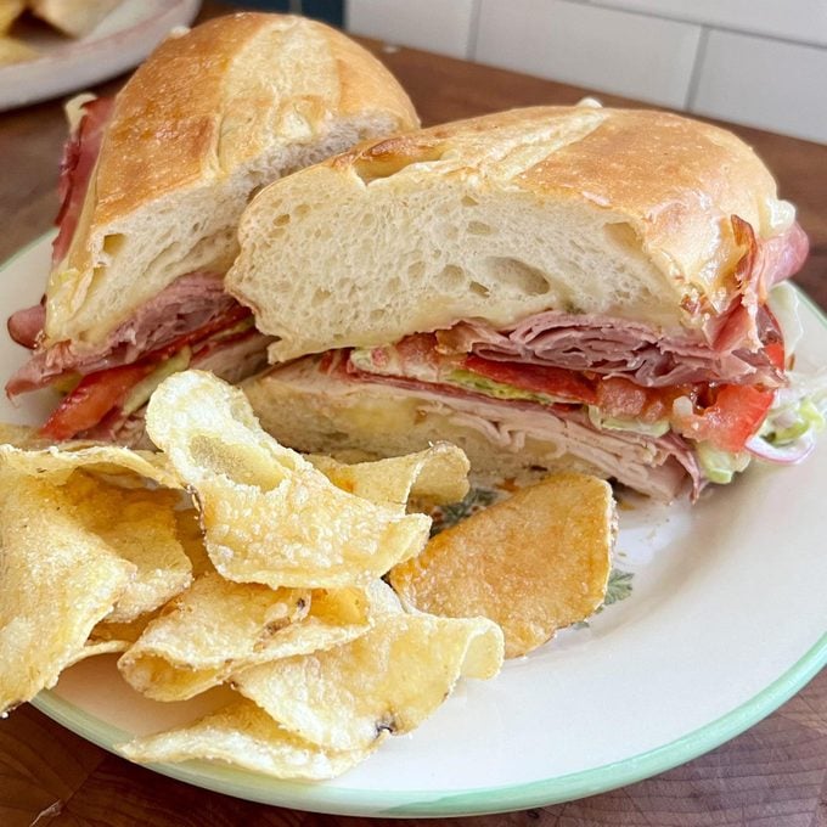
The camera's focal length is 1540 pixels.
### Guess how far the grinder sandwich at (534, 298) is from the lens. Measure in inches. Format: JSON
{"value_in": 11.7}

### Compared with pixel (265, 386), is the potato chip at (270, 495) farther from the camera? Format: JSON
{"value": false}

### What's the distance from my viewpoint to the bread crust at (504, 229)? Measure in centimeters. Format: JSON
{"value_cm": 28.9}

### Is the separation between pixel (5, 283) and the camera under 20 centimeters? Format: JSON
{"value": false}

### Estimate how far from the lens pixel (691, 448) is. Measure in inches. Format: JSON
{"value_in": 11.8}

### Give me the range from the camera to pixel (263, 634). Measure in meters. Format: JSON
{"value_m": 0.243}

